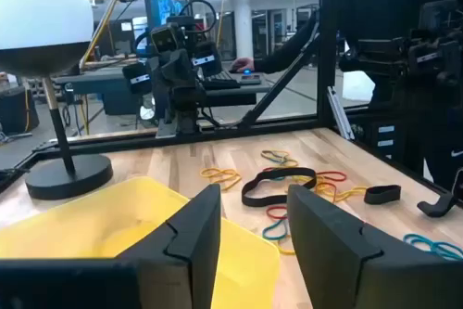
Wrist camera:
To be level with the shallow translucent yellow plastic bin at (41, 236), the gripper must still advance 7.0 in.
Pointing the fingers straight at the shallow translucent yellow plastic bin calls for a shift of 8.6 in left and 6.0 in down.
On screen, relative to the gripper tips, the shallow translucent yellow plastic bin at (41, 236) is lower.
